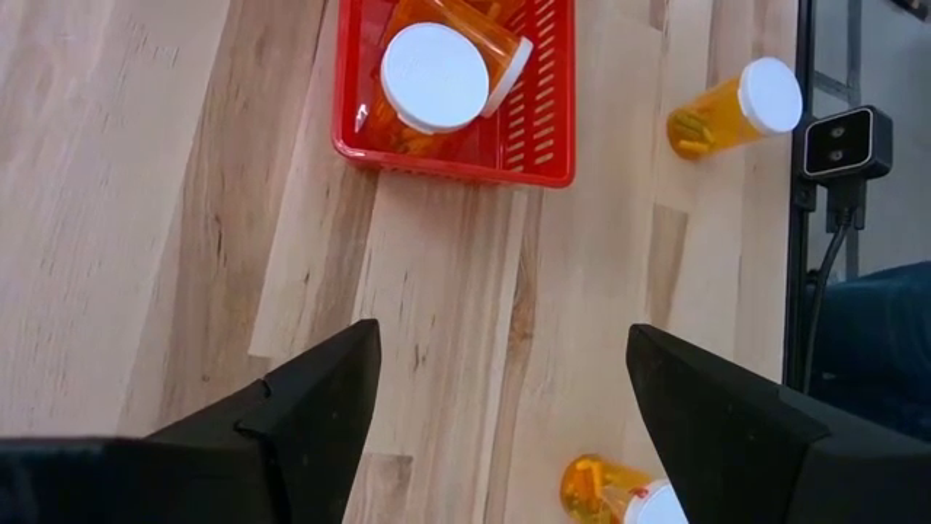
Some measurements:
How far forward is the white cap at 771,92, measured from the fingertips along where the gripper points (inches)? 8in
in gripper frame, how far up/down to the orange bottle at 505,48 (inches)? 3in up
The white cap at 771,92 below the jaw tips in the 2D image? no
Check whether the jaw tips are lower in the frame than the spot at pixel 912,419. no
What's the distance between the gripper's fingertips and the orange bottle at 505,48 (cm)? 18cm
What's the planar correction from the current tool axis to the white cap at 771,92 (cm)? 17cm right, 6cm up
